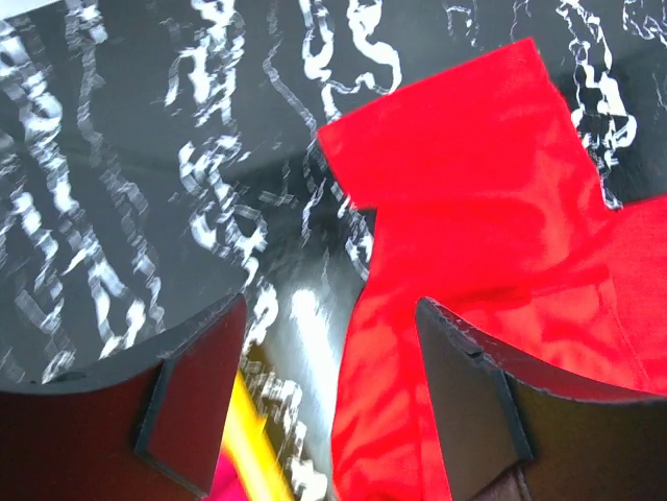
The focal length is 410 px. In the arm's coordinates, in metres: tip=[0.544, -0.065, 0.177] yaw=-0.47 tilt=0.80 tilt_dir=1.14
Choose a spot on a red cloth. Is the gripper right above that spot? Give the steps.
Red cloth: at (496, 227)
Going straight down, the gripper lands at: (342, 265)
Gap right in the image ~ 0.112 m
Gap up in the image ~ 0.030 m
Image right, in the arm's axes = (cos(yaw), sin(yaw)) = (cos(-0.47), sin(-0.47)) = (0.892, -0.453)
Image up, in the arm's axes = (-sin(yaw), cos(yaw)) = (0.453, 0.892)
Move = gap right * image right + gap up * image up = 0.112 * (0.892, -0.453) + 0.030 * (0.453, 0.892) = (0.113, -0.024) m
New position = tip + move = (0.544, -0.065) + (0.113, -0.024) = (0.657, -0.089) m
Distance to move = sqrt(0.113**2 + (-0.024)**2) = 0.116 m
Lined up (within 0.02 m)? 0.116 >= 0.02, so no
